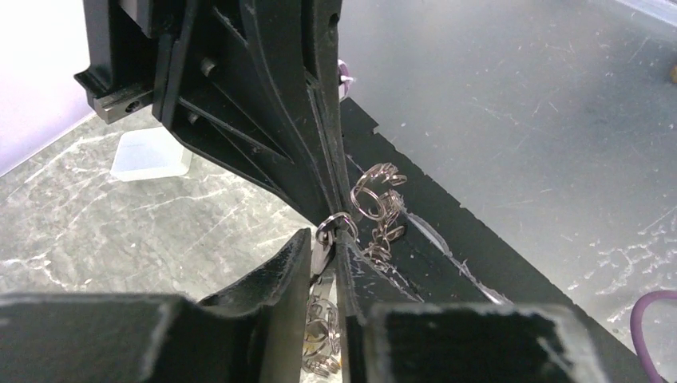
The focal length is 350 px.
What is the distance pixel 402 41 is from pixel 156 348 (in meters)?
0.542

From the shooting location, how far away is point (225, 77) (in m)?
0.119

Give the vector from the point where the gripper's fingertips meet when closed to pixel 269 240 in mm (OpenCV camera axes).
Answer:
(-74, 38, 257)

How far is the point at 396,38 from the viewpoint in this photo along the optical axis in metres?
0.510

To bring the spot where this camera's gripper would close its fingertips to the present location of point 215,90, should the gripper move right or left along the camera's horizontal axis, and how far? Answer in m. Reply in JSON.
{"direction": "left", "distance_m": 0.038}

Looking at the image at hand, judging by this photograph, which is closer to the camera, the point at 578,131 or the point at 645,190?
the point at 645,190

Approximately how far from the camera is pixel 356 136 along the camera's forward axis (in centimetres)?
44.4

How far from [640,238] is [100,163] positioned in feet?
2.224

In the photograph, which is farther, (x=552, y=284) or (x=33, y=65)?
(x=33, y=65)

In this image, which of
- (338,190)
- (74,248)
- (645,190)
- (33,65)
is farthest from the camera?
(33,65)

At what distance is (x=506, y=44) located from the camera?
1.553 ft

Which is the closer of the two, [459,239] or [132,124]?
[459,239]

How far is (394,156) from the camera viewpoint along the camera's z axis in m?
0.423

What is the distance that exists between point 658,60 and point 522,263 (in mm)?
327

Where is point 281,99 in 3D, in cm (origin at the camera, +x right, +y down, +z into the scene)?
(-1.7, -2.8, 10.4)

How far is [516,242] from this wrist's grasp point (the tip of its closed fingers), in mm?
286

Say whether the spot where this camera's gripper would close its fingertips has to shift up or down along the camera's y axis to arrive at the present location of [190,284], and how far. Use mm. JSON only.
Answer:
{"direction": "down", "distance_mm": 88}

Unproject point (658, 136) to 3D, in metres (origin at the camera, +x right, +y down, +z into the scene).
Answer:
(0.360, -0.064, 0.382)

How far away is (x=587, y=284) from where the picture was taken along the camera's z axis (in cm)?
33.1

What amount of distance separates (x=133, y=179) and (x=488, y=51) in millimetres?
520

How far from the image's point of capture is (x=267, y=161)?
141 millimetres

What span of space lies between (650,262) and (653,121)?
172 mm

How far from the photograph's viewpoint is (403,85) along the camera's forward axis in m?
0.469

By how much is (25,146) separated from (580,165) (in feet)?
2.616

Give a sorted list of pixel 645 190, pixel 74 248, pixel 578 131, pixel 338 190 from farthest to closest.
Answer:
pixel 74 248 > pixel 578 131 > pixel 645 190 > pixel 338 190

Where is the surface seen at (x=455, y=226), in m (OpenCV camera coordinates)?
(0.128, 0.035, 0.374)

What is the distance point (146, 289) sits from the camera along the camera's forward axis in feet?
1.328
